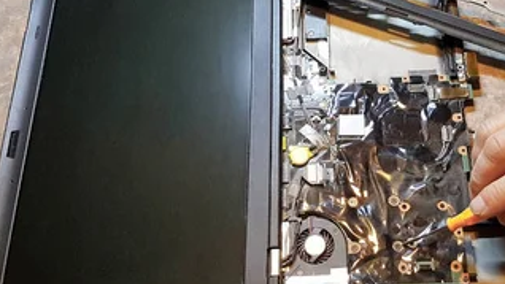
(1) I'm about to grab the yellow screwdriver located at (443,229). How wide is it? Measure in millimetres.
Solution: 14 millimetres.
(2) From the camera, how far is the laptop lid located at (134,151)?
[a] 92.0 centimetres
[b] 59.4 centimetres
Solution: a
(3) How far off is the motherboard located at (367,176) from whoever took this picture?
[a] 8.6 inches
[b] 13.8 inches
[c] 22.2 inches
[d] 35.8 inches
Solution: d
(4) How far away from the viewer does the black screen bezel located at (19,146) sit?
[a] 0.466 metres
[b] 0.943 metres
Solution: b
